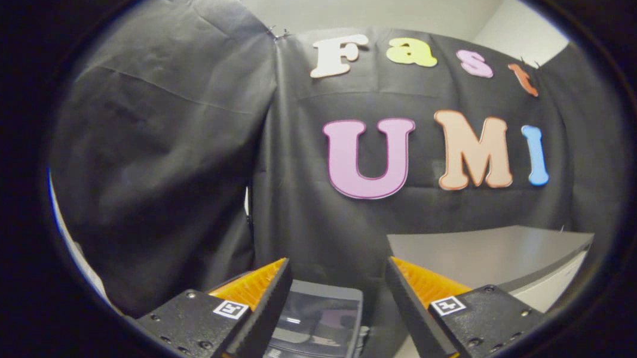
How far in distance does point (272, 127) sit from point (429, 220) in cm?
64.4

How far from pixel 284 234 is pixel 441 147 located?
615mm

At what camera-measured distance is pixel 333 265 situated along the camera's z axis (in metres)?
0.607

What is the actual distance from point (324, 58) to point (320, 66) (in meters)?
0.057

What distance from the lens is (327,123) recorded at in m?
0.659

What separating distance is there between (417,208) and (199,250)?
2.255 ft

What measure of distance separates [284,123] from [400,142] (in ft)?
1.352

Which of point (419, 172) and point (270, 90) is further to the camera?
point (270, 90)

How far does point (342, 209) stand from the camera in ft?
2.039

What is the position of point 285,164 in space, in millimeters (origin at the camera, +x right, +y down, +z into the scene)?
(-116, -58, 674)

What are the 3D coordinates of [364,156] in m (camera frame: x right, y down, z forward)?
(0.148, -0.085, 0.613)

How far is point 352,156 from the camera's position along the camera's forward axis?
0.622 m

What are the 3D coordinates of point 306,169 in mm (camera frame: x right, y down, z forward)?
(-40, -39, 668)

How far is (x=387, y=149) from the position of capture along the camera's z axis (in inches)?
22.92

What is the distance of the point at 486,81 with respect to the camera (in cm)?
48.8

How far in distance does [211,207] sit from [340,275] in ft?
1.603

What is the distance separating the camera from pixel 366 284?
22.10 inches

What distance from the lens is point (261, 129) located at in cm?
66.6

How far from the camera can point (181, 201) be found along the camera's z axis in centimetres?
42.0

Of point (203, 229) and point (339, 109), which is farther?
point (339, 109)
